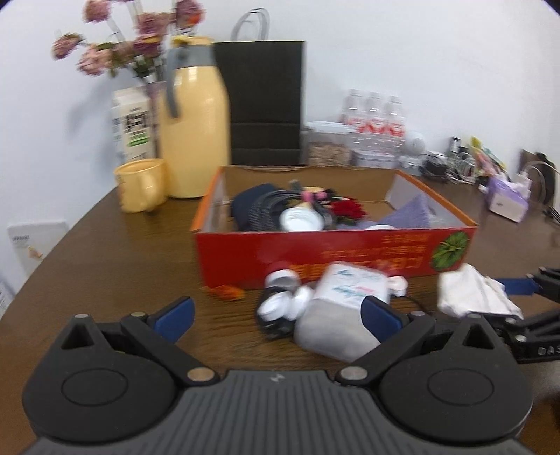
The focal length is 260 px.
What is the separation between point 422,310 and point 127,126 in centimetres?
60.3

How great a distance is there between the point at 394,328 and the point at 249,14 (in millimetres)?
746

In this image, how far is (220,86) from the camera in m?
0.434

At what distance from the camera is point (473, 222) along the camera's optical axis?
0.261 m

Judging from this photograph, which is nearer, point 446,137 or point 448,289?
point 448,289

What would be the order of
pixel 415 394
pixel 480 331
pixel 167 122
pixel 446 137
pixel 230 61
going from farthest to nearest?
pixel 446 137
pixel 230 61
pixel 167 122
pixel 480 331
pixel 415 394

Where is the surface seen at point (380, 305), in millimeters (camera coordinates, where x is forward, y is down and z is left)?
(121, 36, -51)

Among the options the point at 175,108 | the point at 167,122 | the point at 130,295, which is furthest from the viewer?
the point at 167,122

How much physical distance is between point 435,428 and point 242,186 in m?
0.431

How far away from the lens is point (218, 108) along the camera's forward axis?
1.427ft

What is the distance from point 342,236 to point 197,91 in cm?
35.7

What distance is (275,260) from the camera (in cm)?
24.4

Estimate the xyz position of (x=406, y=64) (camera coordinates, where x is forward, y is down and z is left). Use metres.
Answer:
(0.592, -0.509, -0.384)

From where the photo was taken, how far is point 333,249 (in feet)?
0.799

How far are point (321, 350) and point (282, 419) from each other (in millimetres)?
161

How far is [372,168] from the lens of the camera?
17.38 inches

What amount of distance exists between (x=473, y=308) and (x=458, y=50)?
89.2 cm

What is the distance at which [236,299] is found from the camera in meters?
0.251

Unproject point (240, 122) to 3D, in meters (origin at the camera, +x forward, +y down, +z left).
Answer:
(0.559, -0.256, 0.086)

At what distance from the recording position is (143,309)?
0.232 meters

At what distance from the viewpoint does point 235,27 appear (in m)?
0.518

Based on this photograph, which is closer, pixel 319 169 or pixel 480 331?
pixel 480 331
